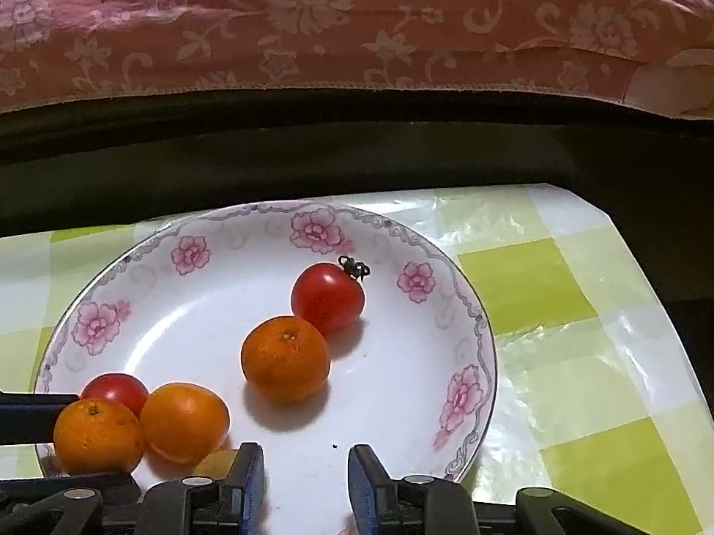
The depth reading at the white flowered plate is 10.1 inches.
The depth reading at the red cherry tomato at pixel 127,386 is 7.9 inches.
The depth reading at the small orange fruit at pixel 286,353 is 8.0 inches.
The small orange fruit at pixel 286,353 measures 1.3 inches across.
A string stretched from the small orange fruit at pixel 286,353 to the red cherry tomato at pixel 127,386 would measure 2.5 inches.
